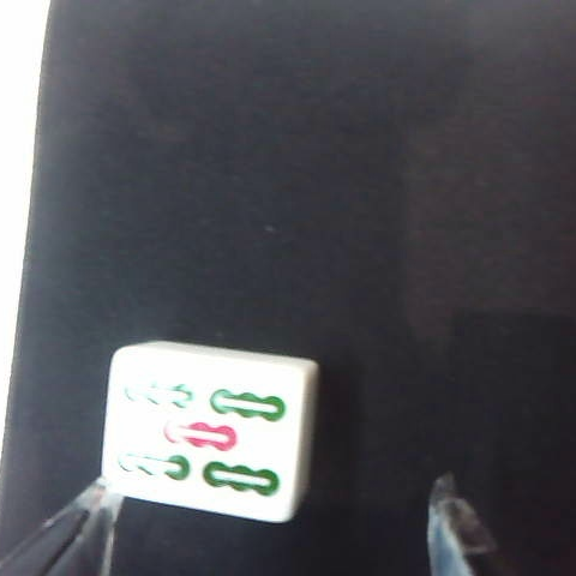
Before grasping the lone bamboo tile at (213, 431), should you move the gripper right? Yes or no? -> No
